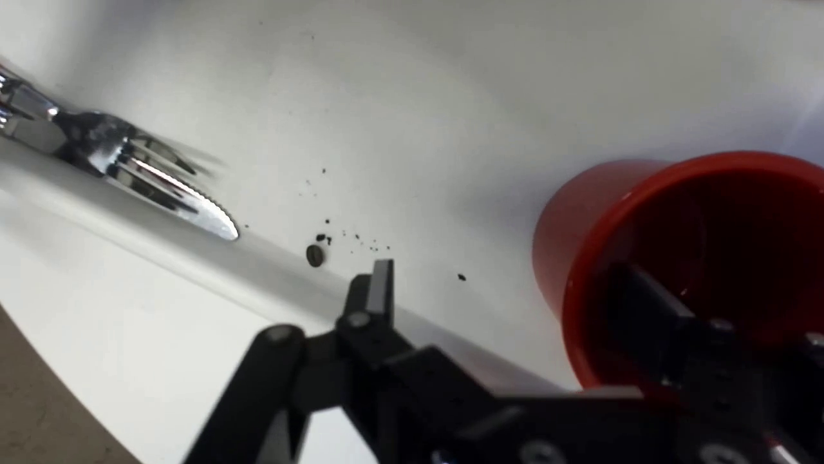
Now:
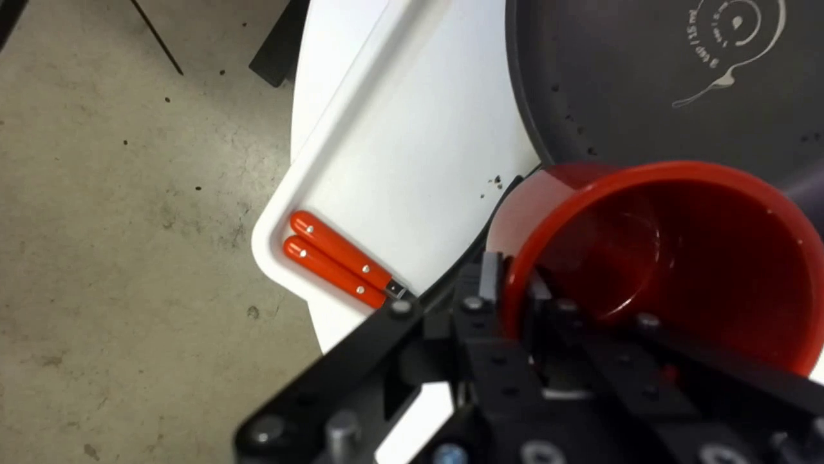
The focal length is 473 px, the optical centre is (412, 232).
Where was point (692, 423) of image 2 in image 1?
on the gripper
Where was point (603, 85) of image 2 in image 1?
out of view
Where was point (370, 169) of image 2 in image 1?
out of view
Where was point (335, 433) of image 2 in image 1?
on the gripper
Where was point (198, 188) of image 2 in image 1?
hidden
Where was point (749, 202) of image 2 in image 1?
moved
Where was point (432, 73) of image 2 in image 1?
out of view
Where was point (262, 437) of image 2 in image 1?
on the gripper
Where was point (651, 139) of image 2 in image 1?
out of view
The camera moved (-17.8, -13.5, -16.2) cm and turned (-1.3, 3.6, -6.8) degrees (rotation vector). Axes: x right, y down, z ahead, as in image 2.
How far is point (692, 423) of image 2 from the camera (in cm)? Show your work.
Same point in image 1: it moves with the camera, so can't triangulate
Depth by eye ≈ 8.1 cm
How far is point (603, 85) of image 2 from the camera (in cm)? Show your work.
Same point in image 1: out of view, so can't triangulate
Depth by eye ≈ 31.5 cm
